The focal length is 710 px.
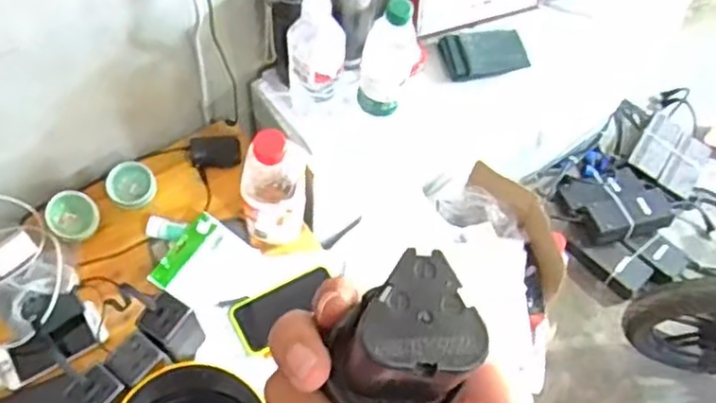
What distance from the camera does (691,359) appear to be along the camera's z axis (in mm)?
1379

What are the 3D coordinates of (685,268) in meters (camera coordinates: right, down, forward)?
(0.686, 0.140, 1.497)

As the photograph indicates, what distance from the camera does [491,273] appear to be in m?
1.190

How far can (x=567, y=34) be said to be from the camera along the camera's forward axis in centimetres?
173.4

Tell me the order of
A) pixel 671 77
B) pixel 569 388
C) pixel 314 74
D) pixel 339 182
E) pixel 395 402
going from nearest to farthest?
pixel 395 402, pixel 314 74, pixel 339 182, pixel 569 388, pixel 671 77

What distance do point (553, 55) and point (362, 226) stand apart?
0.785 m

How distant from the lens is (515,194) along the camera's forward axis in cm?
122.5

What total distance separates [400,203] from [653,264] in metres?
0.647

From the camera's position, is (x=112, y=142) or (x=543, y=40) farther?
(x=543, y=40)

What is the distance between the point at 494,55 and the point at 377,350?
0.915m

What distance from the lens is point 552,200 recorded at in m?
1.596

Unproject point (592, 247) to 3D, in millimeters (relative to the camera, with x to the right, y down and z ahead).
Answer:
(503, 98, 1528)

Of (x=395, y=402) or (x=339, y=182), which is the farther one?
(x=339, y=182)

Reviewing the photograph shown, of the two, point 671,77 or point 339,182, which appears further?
point 671,77

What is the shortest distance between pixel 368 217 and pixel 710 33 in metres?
1.209

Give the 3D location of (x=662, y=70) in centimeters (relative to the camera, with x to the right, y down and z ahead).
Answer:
(75.1, -32.2, 176.7)

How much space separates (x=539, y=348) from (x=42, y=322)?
0.764m

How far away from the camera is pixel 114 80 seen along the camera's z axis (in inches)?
34.67

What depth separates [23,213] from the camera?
974 millimetres

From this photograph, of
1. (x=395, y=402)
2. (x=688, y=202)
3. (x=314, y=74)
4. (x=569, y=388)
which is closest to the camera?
(x=395, y=402)

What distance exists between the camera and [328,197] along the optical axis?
1142 millimetres

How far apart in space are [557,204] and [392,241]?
1.852 ft

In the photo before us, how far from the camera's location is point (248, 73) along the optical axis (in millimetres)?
1027
